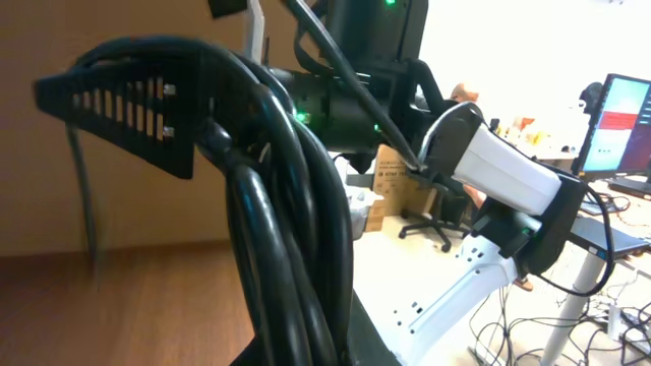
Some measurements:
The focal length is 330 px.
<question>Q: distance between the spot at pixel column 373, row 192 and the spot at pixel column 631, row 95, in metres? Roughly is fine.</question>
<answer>Approx. 1.76 m.</answer>
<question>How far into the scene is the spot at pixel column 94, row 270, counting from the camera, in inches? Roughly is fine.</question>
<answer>Approx. 29 in.</answer>
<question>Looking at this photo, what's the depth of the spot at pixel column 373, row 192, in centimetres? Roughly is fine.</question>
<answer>Approx. 272 cm.</answer>
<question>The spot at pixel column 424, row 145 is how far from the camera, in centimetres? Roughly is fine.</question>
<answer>Approx. 25 cm.</answer>
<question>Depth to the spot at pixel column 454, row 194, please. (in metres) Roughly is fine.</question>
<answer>Approx. 2.53 m.</answer>
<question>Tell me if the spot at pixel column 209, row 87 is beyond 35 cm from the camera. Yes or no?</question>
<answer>No.</answer>
